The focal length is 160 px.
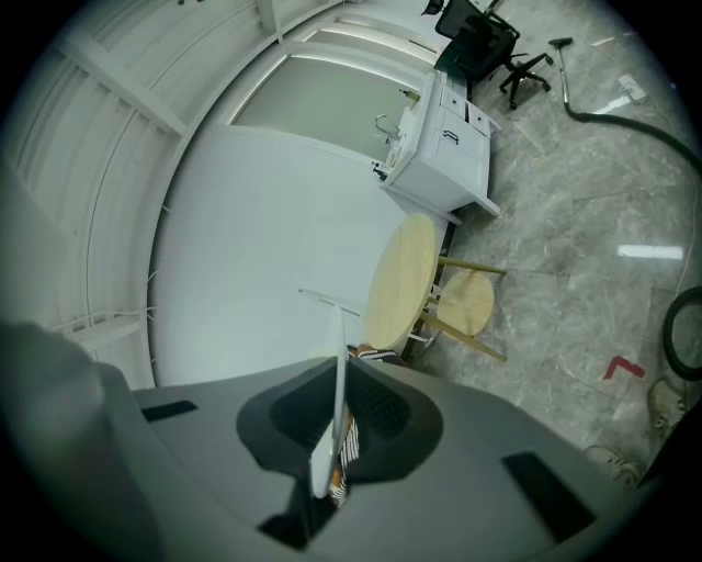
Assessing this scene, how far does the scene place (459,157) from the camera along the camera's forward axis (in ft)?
2.654

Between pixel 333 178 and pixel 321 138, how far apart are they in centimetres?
40.7

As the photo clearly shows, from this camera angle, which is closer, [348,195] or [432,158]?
[432,158]

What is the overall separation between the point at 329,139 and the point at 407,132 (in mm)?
659

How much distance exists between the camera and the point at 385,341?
52.9 cm

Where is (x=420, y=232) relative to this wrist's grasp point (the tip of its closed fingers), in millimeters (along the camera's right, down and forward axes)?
(252, -209, 431)

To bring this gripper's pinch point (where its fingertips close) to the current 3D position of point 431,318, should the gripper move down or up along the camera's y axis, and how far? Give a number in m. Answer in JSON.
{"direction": "down", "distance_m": 0.116}

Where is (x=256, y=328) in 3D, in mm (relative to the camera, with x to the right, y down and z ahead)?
(-775, 427, 1231)

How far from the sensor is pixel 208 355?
1195 mm

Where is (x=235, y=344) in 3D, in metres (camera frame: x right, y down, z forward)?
(-1.000, 0.585, 1.219)

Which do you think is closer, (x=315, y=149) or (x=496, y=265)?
(x=496, y=265)

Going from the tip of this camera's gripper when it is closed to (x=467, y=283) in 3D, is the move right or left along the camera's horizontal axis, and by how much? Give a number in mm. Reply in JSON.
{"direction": "right", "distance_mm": 615}

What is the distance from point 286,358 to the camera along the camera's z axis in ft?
4.211

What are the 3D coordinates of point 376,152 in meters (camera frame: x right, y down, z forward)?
(0.229, -1.064, 1.203)

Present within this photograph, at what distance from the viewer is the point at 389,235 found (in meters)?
1.287

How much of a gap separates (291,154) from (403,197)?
99.0 cm

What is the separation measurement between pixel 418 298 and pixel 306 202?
1115 mm

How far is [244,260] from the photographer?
117.2 centimetres

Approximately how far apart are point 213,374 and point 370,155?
8.221 ft

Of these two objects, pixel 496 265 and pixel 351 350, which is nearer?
pixel 496 265

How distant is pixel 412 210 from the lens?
1.285m

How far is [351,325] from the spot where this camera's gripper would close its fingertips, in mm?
1263

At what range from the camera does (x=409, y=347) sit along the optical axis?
1413mm

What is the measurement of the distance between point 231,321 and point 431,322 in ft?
4.785

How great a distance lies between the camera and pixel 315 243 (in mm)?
1225
